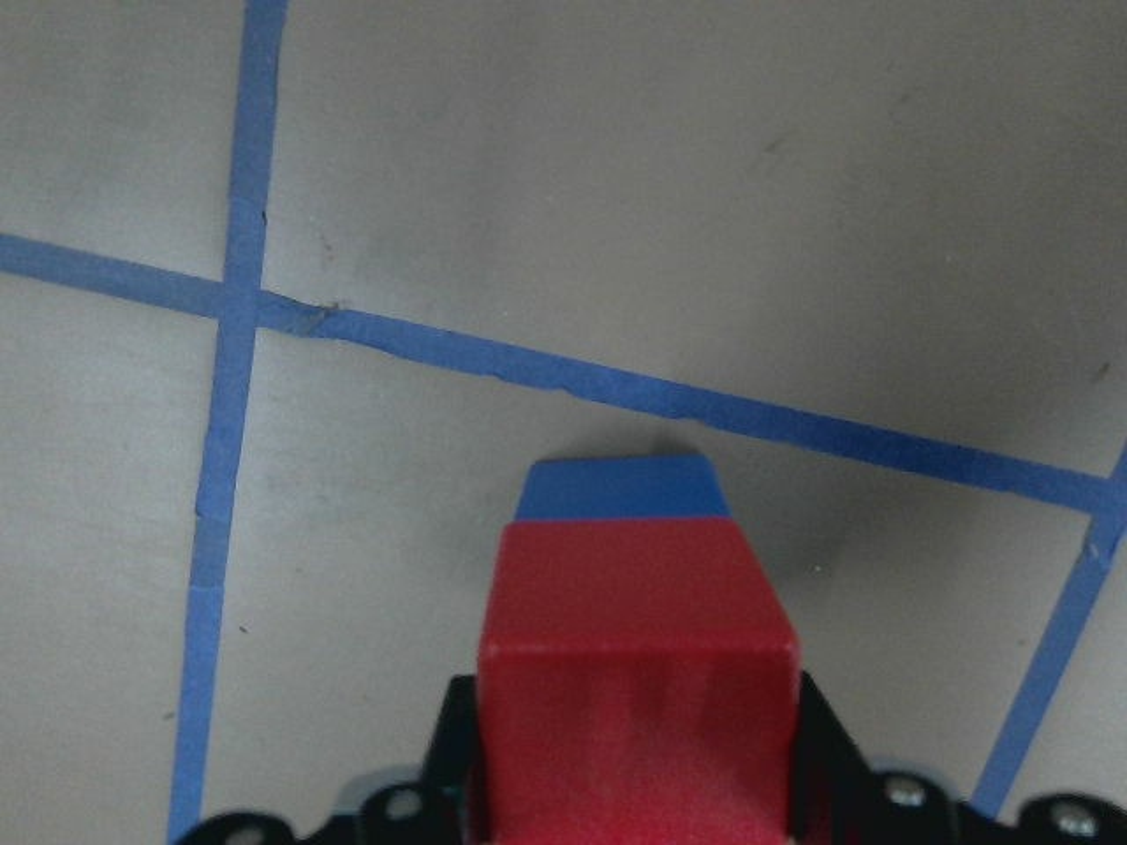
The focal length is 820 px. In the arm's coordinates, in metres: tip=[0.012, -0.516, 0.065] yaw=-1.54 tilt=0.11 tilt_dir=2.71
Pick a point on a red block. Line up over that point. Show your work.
Red block: pixel (636, 661)
Where the gripper would land: (627, 717)
Gap right in the image ≈ 0.001 m
Gap up in the image ≈ 0.027 m
Image right, in the arm's axes = (cos(yaw), sin(yaw)) = (cos(-1.54), sin(-1.54)) = (0.031, -1.000)
Image up, in the arm's axes = (-sin(yaw), cos(yaw)) = (1.000, 0.031)
Move = gap right × image right + gap up × image up = 0.001 × (0.031, -1.000) + 0.027 × (1.000, 0.031) = (0.027, 0.000) m
Goal = tip + move = (0.012, -0.516) + (0.027, 0.000) = (0.039, -0.516) m
Length of the move = √(0.027² + 0.000²) = 0.027 m
Lined up before moving (within 0.02 m)? 0.027 ≥ 0.02, so no
